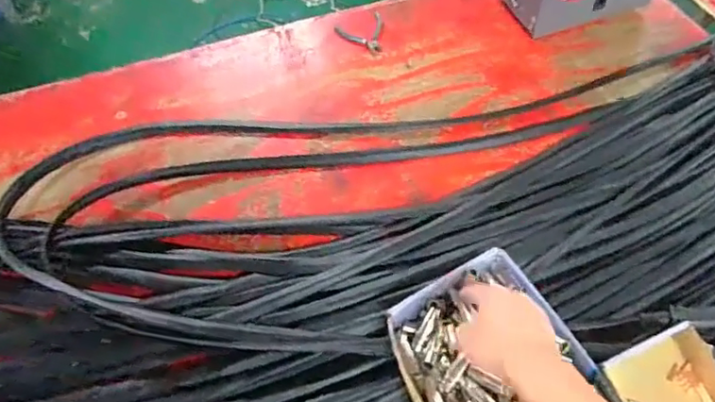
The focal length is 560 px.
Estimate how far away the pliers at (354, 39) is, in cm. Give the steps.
Edge pixels: (333, 29), (383, 29)
True size across the line of sight ≈ 9.8 cm
Apparent size = 383 − 333 = 50 px
Distance from the camera = focal length × true size / apparent size = 560 × 9.8 / 50 = 109.8 cm
